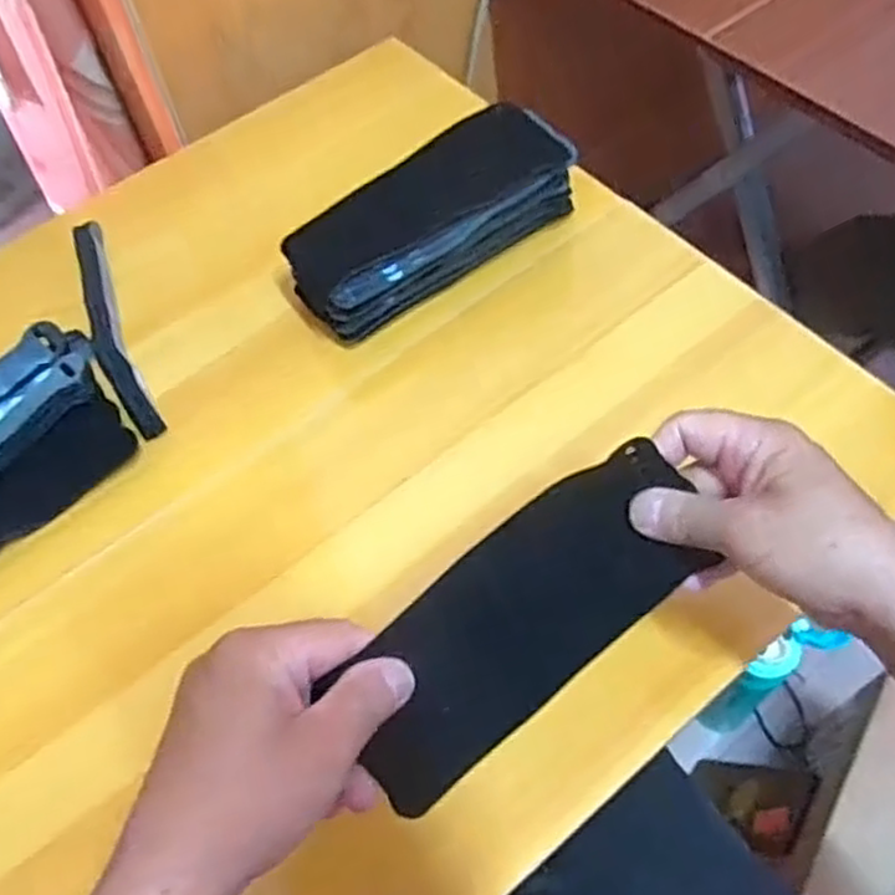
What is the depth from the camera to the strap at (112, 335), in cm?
59.2
